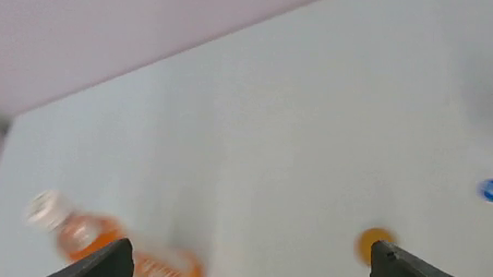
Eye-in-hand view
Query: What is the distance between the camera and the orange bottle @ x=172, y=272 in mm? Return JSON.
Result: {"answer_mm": 446}
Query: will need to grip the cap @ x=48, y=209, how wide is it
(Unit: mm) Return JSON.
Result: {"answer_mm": 32}
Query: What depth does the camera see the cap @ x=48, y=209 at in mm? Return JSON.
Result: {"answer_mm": 339}
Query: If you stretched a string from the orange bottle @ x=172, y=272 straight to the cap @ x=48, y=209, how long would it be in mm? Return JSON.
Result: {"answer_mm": 149}
